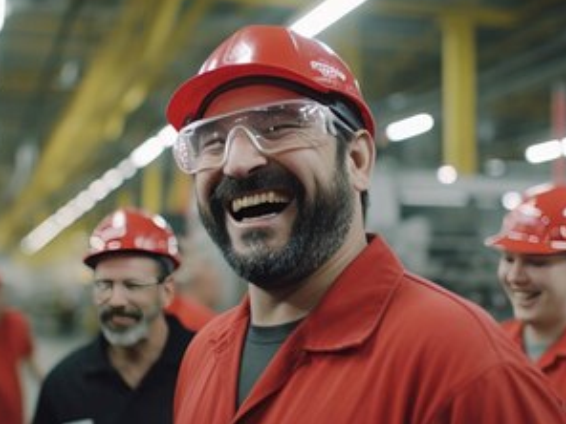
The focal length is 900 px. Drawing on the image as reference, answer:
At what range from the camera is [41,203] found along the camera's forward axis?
26.2m

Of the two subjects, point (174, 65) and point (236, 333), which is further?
point (174, 65)

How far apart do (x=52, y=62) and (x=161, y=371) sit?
1121 cm

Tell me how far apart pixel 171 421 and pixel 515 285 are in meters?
1.34

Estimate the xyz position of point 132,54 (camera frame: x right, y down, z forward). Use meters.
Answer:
(-1.83, -1.93, 11.18)

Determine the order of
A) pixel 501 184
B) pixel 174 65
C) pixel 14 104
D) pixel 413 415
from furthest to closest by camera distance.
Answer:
pixel 14 104
pixel 174 65
pixel 501 184
pixel 413 415

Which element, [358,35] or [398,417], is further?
[358,35]

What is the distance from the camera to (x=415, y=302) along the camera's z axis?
152 centimetres

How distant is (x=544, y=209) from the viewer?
338 cm

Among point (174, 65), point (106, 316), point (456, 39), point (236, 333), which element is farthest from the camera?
point (174, 65)

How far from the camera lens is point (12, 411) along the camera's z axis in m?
5.58

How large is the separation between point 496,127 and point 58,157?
8895 mm

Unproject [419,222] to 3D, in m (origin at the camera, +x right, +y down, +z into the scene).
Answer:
(1.14, 0.09, 7.49)

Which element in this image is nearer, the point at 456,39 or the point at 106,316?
the point at 106,316

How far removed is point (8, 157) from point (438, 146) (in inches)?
471

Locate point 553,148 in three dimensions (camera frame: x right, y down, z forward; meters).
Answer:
(4.45, -1.05, 14.74)

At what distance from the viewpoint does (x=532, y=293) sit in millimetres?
3275

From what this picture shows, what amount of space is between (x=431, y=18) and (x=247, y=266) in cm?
1127

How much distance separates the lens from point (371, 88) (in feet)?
54.4

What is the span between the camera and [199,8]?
33.0 feet

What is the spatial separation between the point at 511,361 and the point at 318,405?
1.07 ft

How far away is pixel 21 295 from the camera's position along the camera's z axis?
3025cm

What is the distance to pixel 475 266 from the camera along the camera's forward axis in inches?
301
